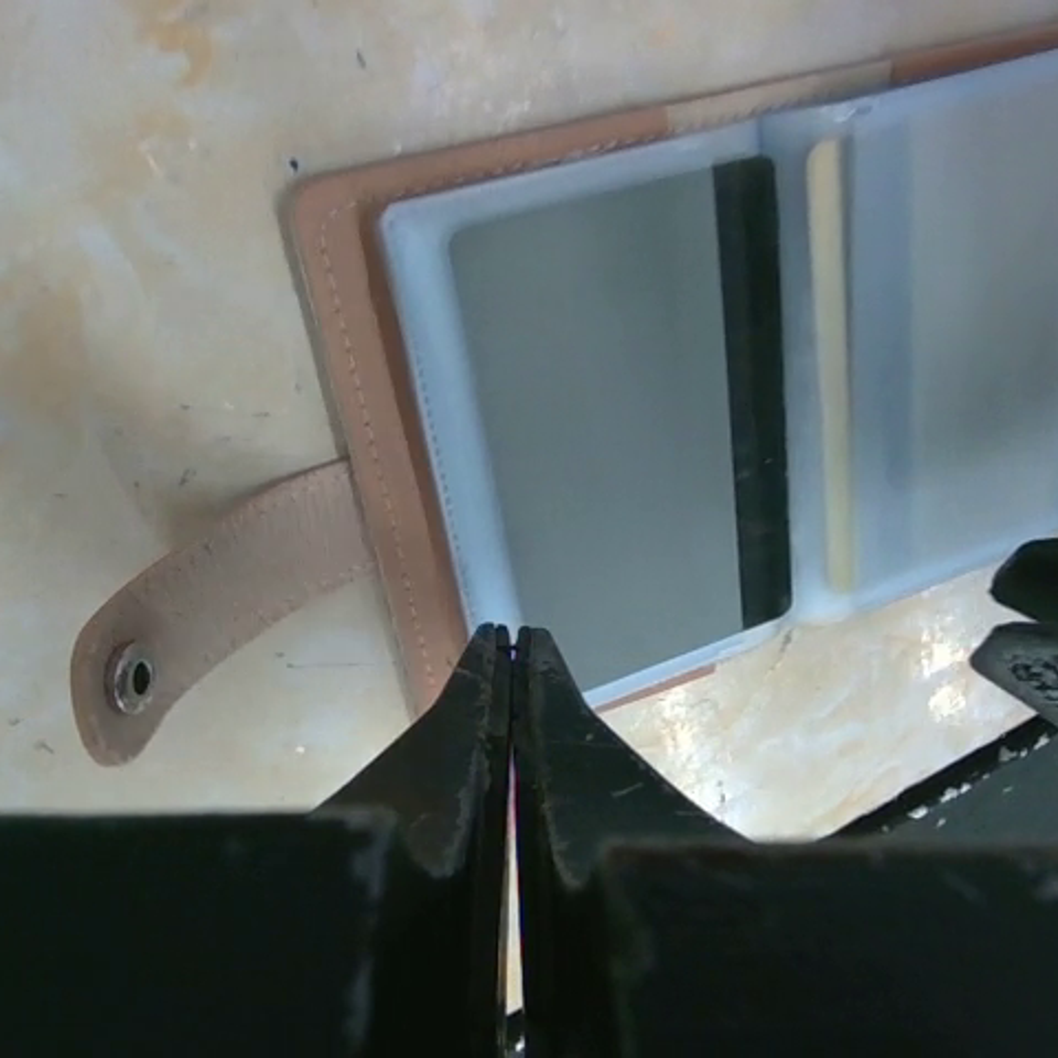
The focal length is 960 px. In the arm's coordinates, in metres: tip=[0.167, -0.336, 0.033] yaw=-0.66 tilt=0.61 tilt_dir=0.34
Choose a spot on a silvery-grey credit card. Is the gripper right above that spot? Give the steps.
Silvery-grey credit card: at (600, 419)
Spot straight below the gripper: (486, 617)
Offset right in the picture ≈ 0.019 m
Offset up in the picture ≈ 0.033 m
Picture right, in the arm's axes = (cos(yaw), sin(yaw)) = (cos(-0.66), sin(-0.66)) = (0.790, -0.613)
Picture up, in the arm's axes = (-sin(yaw), cos(yaw)) = (0.613, 0.790)
Move = offset right × picture right + offset up × picture up = 0.019 × (0.790, -0.613) + 0.033 × (0.613, 0.790) = (0.035, 0.014) m
Target = tip + move = (0.167, -0.336) + (0.035, 0.014) = (0.202, -0.322) m
Length of the move = √(0.035² + 0.014²) = 0.038 m
Lined up (within 0.02 m)? 0.038 ≥ 0.02, so no
